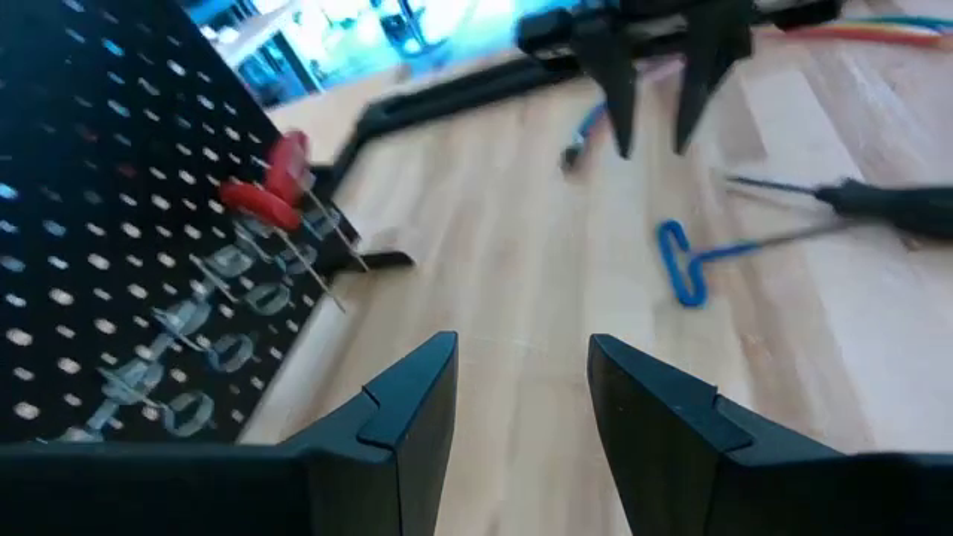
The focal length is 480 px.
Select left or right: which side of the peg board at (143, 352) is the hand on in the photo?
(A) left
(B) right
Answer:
B
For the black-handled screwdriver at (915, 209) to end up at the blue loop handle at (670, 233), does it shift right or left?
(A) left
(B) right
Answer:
A
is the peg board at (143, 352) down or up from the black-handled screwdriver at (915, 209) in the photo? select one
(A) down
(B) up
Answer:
A
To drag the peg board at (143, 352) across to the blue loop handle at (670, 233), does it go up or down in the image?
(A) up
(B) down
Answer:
A
